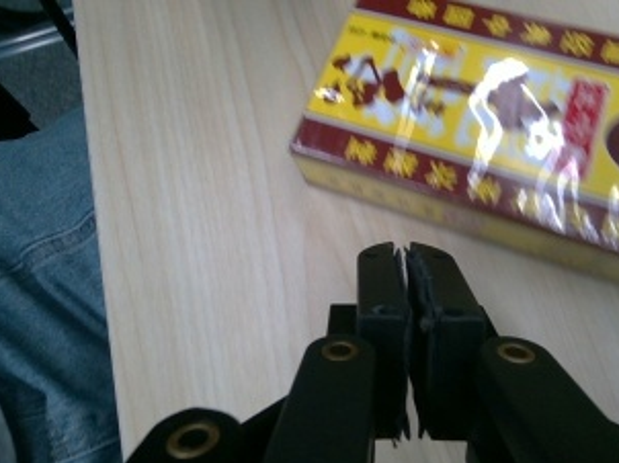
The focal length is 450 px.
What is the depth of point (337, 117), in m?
0.12
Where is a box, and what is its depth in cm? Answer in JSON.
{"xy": [579, 142], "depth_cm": 11.2}
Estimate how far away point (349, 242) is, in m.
0.14
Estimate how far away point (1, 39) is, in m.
1.02
